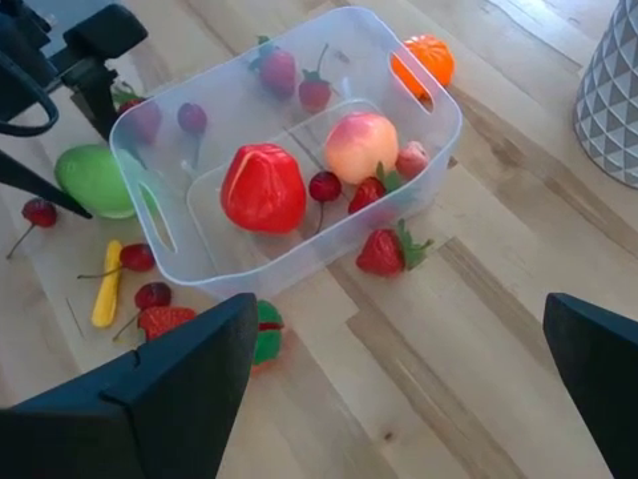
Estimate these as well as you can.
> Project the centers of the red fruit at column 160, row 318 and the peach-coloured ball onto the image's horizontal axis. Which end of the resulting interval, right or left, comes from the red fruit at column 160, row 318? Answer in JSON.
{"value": "left"}
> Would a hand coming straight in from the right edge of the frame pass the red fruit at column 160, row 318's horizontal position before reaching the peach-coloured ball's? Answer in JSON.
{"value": "no"}
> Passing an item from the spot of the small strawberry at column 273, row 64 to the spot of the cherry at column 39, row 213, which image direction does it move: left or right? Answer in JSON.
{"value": "left"}
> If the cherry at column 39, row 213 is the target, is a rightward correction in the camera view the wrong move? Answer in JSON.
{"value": "yes"}
